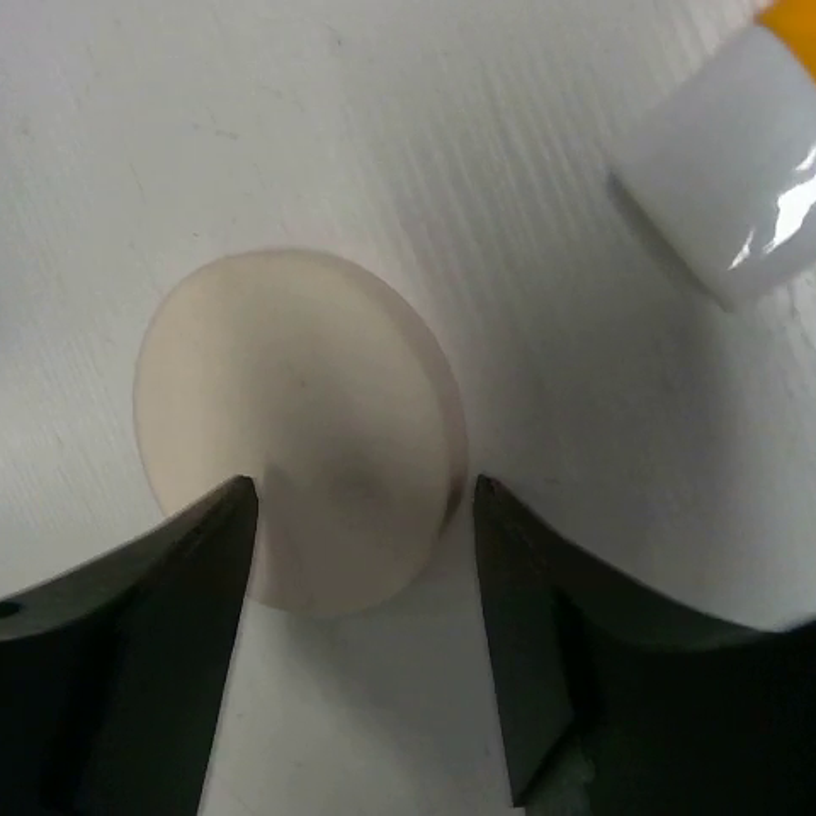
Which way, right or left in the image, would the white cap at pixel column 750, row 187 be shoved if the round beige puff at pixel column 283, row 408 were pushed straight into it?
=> Right
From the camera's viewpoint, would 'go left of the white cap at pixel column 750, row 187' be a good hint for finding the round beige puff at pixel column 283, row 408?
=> Yes
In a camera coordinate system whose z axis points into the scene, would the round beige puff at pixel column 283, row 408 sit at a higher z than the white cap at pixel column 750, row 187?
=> Yes
